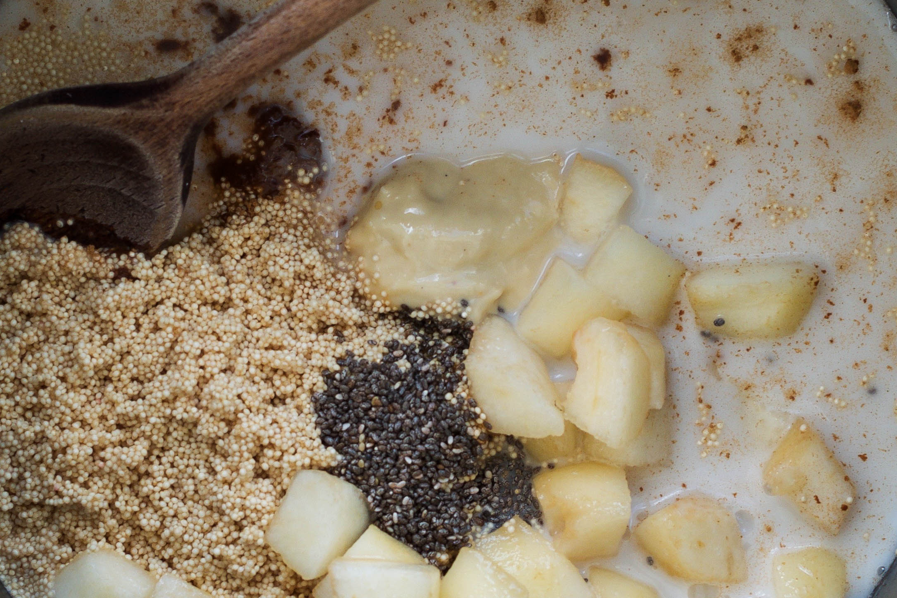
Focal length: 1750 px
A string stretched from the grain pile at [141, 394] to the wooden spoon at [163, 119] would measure 4.8 centimetres.
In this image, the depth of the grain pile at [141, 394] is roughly 30.9 centimetres.
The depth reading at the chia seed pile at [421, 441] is 31.5 centimetres.
